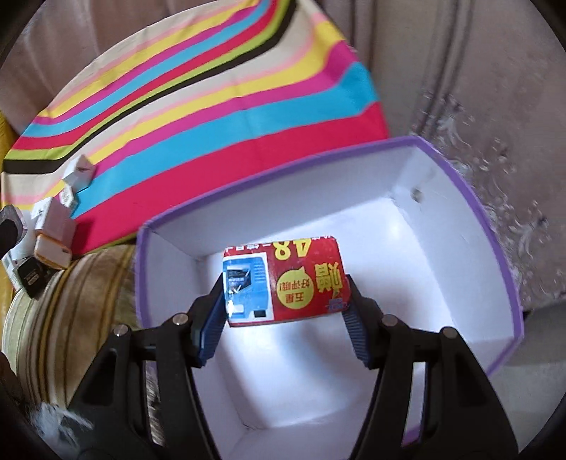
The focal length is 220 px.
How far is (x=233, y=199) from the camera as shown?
0.194 m

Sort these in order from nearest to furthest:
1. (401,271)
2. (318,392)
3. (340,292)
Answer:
(340,292), (318,392), (401,271)

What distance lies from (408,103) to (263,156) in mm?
845

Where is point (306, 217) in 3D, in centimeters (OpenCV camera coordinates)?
(2.5, -0.5, 26.9)

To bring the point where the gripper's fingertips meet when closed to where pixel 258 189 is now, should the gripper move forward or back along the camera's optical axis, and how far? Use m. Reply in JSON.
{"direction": "forward", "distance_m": 0.066}

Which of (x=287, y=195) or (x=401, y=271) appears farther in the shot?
(x=401, y=271)

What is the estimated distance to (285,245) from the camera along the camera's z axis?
101 mm

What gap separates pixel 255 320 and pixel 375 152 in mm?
187

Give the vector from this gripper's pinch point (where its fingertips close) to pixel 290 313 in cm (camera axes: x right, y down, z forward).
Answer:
(0.1, 0.4, -4.0)

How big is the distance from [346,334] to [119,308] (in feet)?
0.757

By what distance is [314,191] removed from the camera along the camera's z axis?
22.8 centimetres

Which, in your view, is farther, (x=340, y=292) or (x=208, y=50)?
(x=208, y=50)

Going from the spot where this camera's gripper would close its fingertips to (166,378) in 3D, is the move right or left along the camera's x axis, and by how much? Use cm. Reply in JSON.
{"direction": "left", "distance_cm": 3.7}

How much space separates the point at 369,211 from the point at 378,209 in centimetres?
1.4

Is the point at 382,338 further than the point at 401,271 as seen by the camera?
No

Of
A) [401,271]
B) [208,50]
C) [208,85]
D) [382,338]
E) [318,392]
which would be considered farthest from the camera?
[208,50]

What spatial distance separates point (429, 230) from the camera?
22.9cm

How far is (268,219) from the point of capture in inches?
9.66

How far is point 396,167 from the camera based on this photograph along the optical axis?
0.747 ft

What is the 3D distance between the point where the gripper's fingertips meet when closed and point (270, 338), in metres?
0.131

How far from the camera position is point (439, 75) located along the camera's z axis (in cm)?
52.4

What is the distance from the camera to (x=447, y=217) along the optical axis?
0.637 ft

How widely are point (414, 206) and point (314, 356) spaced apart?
219mm

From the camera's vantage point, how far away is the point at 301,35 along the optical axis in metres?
0.256

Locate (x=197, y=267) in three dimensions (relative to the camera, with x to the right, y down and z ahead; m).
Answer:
(-0.116, 0.061, 0.264)

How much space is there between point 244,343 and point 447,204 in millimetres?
276

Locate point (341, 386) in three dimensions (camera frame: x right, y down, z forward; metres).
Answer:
(0.062, 0.184, 0.184)
